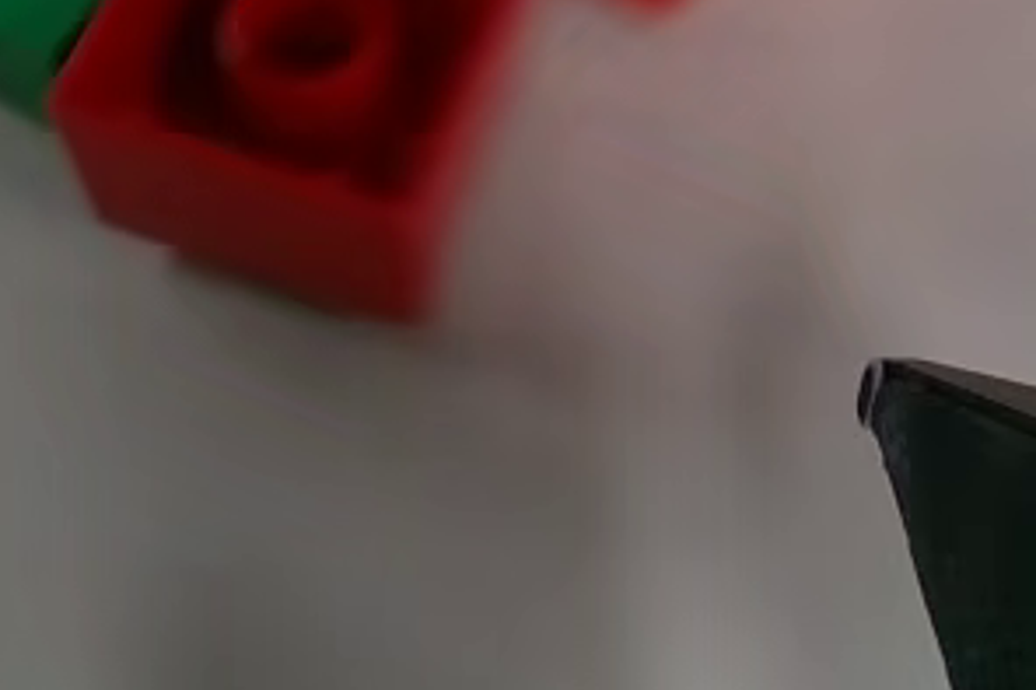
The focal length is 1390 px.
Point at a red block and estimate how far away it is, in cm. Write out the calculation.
Pixel: (267, 106)
Endpoints: (99, 11), (476, 139)
Size in pixels = sqrt((476 - 99)**2 + (139 - 11)**2) = 398 px
True size ~ 3.2 cm
Distance from the camera = focal length * true size / size in pixels = 1390 * 3.2 / 398 = 11.2 cm
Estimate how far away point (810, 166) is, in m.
0.132
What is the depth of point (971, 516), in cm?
8.7
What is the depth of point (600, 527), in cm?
12.1
